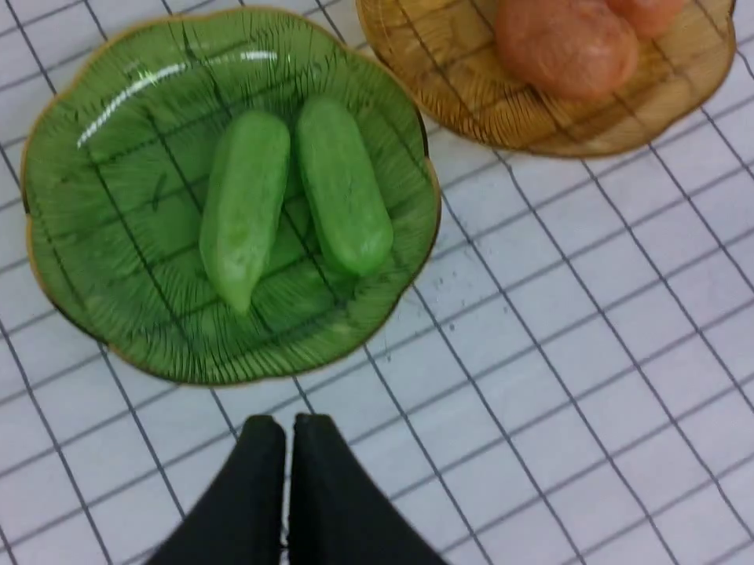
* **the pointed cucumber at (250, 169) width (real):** 45 mm
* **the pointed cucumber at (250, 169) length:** 119 mm
